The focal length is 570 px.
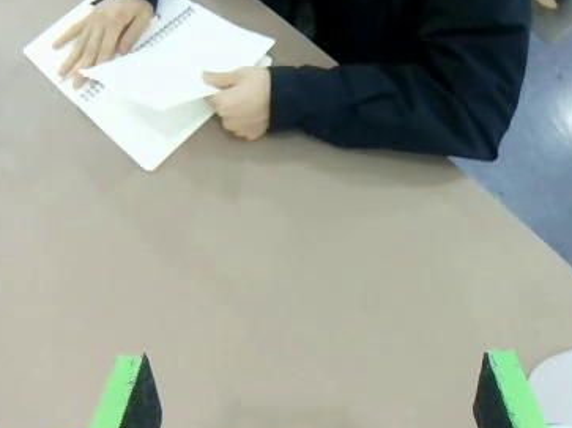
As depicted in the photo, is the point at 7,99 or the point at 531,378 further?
the point at 7,99

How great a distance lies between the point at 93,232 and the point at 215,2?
1.152 ft

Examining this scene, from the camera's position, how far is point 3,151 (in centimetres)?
66.3

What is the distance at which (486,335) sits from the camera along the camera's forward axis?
1.921ft

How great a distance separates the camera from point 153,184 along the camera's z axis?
0.65 meters

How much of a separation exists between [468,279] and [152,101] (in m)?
0.42

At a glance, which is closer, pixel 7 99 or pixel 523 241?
pixel 523 241

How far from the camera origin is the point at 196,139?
66.9 cm

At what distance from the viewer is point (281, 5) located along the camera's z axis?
2.576 ft

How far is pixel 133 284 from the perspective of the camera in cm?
60.4

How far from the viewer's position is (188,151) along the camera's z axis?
2.175 ft

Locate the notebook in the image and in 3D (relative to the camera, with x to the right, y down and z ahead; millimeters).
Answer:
(153,123), at (-161, -108, 676)

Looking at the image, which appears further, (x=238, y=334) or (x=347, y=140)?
(x=347, y=140)

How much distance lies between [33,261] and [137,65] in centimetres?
27.4

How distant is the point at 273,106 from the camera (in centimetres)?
62.1

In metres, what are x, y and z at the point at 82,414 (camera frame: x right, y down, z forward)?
(-0.218, 0.206, 0.551)

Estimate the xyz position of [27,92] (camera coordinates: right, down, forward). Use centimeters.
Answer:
(-34.3, -15.9, 69.4)

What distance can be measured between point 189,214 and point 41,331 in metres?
0.21
